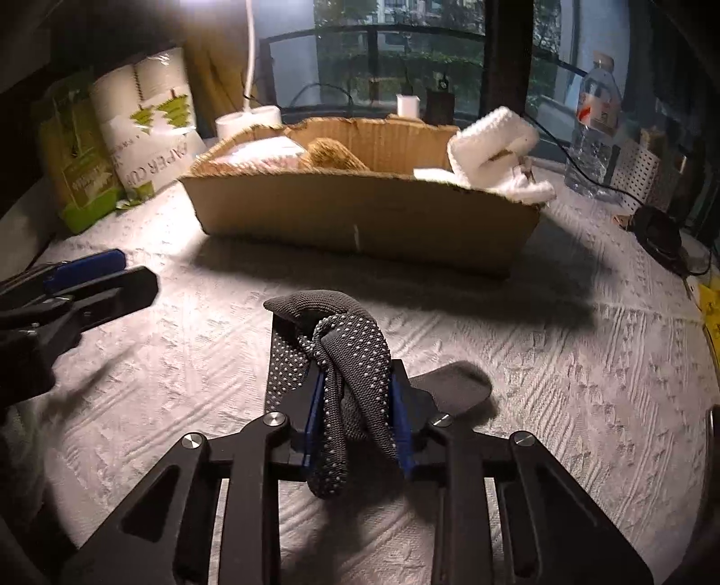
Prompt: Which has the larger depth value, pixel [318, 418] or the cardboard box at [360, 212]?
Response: It's the cardboard box at [360, 212].

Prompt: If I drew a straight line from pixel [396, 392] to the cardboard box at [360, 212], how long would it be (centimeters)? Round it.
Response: 11 cm or so.

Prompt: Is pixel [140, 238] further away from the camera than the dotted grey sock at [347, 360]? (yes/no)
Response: yes

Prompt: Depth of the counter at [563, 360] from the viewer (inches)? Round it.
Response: The camera is 5 in from the counter at [563, 360].

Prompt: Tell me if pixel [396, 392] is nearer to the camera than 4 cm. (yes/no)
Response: no

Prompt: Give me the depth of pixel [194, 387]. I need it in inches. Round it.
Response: Close to 5 in.

